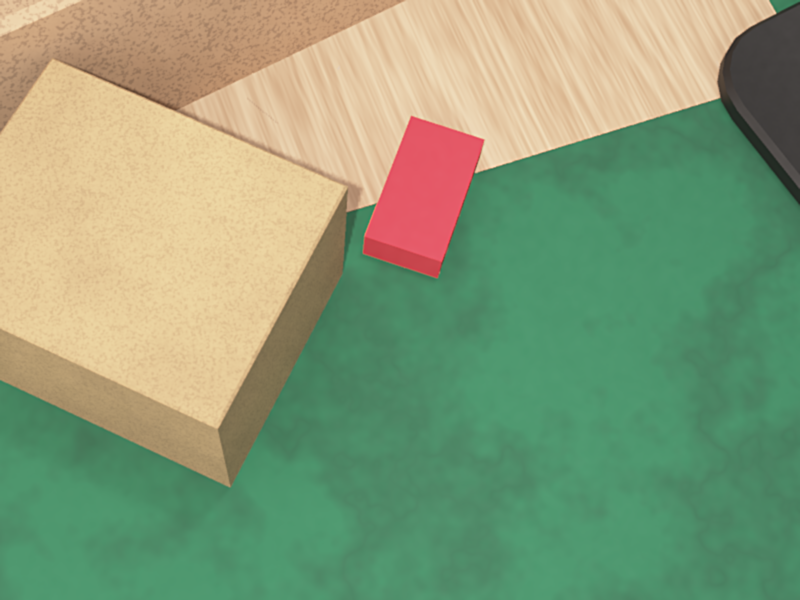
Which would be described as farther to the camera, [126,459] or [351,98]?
[351,98]

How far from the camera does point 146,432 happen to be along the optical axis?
35.5cm

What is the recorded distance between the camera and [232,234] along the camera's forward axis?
33.7 cm

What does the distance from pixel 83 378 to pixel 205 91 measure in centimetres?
13.0

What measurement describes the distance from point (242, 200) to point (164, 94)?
0.09m

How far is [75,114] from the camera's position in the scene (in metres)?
0.35

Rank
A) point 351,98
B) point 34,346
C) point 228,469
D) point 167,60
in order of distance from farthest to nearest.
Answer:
point 351,98
point 167,60
point 228,469
point 34,346

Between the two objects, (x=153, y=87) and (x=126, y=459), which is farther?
(x=153, y=87)

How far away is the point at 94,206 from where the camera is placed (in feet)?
1.11

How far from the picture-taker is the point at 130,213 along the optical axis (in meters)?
0.34

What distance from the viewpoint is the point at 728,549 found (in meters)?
0.37

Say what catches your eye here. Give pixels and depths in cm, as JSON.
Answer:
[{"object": "block", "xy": [423, 196], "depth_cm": 39.9}]

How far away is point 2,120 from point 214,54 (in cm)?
7.3

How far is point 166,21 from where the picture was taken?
0.38m

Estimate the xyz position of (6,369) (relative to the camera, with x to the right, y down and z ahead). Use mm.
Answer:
(-115, 20, 362)

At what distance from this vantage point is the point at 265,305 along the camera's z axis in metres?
0.33

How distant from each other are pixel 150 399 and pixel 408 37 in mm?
181

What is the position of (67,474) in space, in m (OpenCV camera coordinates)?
(-0.099, 0.052, 0.369)
